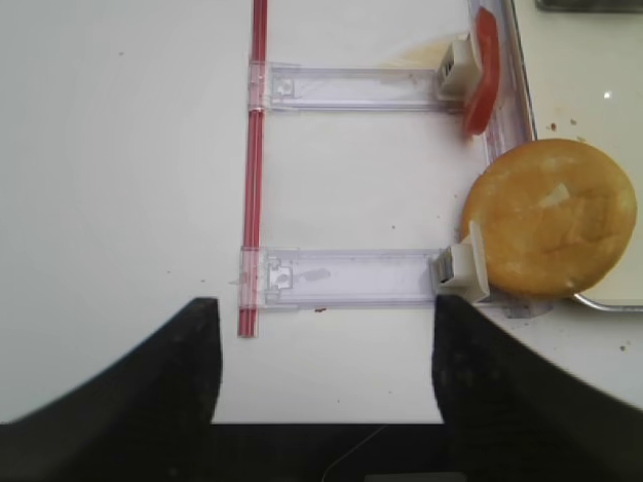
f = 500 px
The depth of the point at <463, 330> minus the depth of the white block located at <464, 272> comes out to -17.7 cm.
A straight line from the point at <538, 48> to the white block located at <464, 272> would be 20.4 cm long.
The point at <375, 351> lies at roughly 30.7 cm from the camera.
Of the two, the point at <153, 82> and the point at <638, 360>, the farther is the point at <153, 82>.
